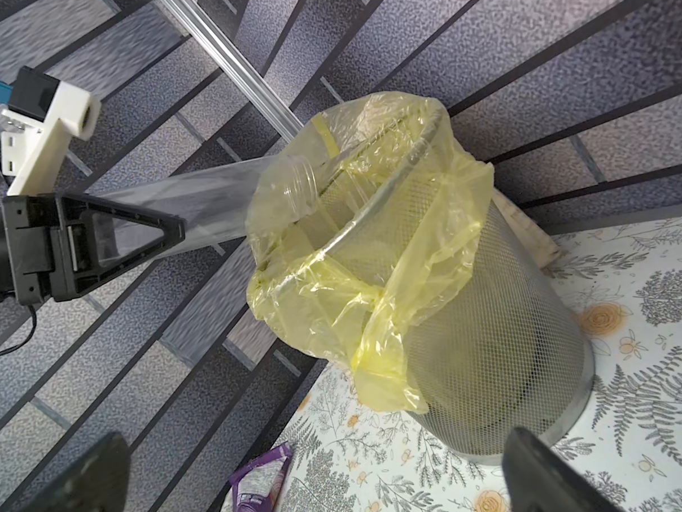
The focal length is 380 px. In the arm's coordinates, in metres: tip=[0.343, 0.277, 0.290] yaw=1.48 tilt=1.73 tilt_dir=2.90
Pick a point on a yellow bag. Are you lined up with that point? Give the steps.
Yellow bag: pixel (357, 164)
Where the gripper would land if lowered straight down: below the picture
Error right in the picture ~ 0.063 m
Error up in the picture ~ 0.381 m
Picture right, in the arm's axes = (cos(yaw), sin(yaw)) = (cos(1.48), sin(1.48)) = (0.091, 0.996)
Picture up, in the arm's axes = (-sin(yaw), cos(yaw)) = (-0.996, 0.091)
Move = error right * picture right + error up * picture up = 0.063 * (0.091, 0.996) + 0.381 * (-0.996, 0.091) = (-0.374, 0.097) m
New position = tip + move = (0.343, 0.277) + (-0.374, 0.097) = (-0.031, 0.374) m
Length of the move = sqrt((-0.374)**2 + 0.097**2) = 0.386 m
Lined up (within 0.02 m)? 0.386 >= 0.02, so no
